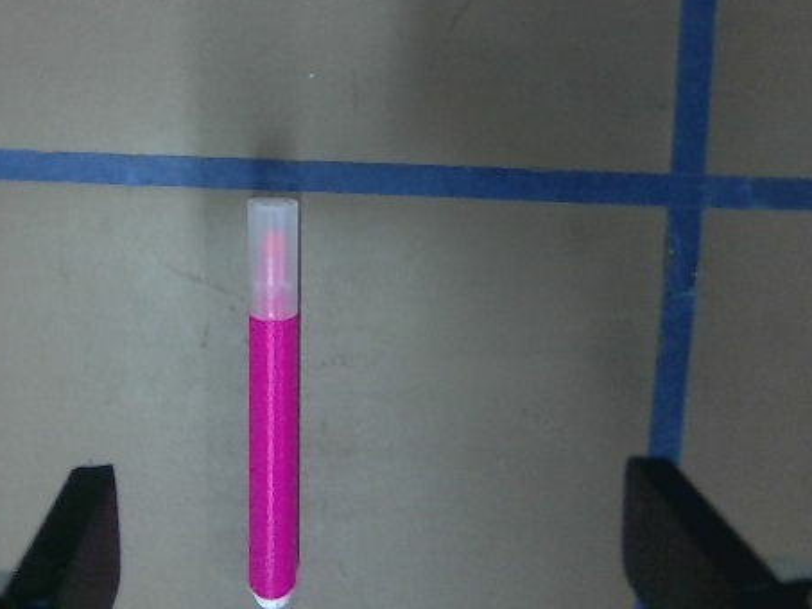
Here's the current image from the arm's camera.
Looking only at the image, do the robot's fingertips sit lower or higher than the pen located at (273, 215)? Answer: lower
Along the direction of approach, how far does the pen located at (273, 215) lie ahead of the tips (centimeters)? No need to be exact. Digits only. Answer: 10
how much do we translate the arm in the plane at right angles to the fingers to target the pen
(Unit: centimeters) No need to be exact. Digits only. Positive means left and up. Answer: (2, 4)
